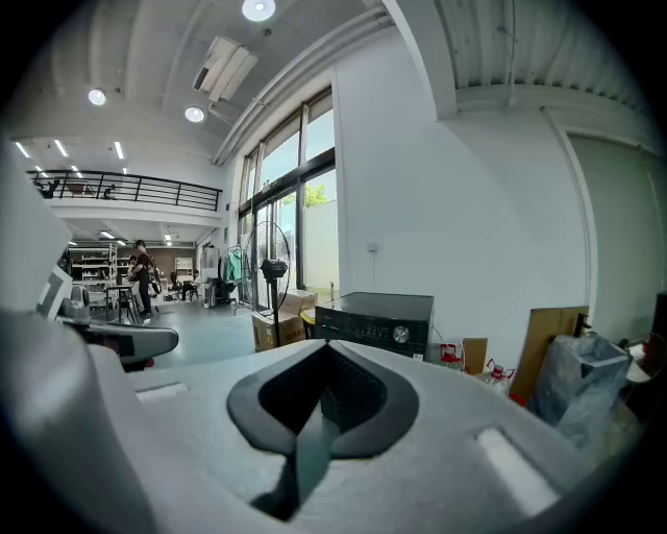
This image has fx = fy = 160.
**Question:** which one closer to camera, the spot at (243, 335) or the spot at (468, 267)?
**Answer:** the spot at (468, 267)

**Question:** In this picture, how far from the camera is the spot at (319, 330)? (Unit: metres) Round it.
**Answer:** 0.9 m

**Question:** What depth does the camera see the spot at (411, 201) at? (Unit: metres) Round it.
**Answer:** 1.2 m

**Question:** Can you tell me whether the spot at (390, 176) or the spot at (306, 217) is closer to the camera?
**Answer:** the spot at (390, 176)

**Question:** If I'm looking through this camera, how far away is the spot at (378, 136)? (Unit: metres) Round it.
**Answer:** 1.3 m

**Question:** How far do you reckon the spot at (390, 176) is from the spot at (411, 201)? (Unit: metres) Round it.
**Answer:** 0.3 m

